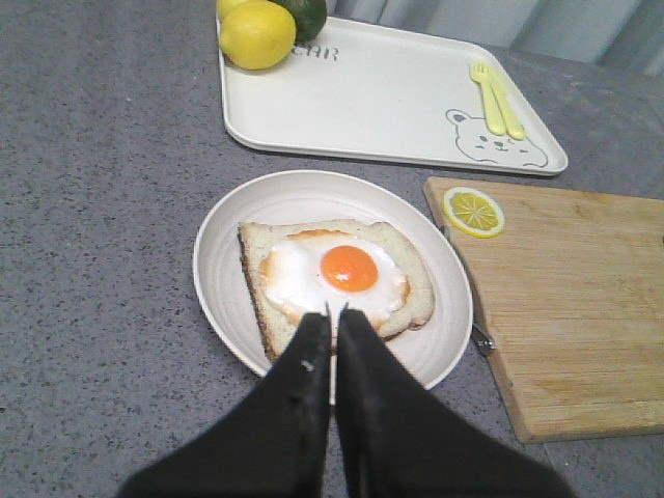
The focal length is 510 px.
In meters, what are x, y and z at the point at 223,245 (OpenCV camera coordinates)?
(-0.078, 0.014, 0.361)

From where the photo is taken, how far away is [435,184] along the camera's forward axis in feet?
1.53

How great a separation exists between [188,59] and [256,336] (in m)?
0.32

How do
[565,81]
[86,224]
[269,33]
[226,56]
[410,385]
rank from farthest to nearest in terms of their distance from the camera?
1. [565,81]
2. [226,56]
3. [269,33]
4. [86,224]
5. [410,385]

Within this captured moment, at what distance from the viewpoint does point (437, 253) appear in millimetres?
398

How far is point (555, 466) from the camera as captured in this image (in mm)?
325

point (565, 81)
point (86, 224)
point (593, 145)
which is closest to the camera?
point (86, 224)

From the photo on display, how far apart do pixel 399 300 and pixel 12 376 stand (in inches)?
9.17

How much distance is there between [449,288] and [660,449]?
0.18 metres

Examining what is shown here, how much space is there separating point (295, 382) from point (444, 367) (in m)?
0.26

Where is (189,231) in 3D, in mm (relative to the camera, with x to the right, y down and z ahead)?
(-105, 4, 371)

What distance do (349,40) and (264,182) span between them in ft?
1.06

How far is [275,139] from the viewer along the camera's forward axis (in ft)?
1.53

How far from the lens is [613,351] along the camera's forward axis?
38.9cm

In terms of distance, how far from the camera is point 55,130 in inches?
15.83

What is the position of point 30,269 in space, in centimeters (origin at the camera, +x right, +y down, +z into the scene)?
(-18.7, 2.7, 31.7)

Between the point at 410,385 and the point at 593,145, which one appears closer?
the point at 410,385

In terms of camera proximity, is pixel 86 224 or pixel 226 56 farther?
pixel 226 56

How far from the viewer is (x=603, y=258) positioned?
46.2cm

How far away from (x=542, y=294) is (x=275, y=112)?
0.952 ft

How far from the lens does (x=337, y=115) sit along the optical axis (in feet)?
1.71

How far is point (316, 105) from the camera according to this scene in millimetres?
523

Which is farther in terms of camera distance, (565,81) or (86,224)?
(565,81)
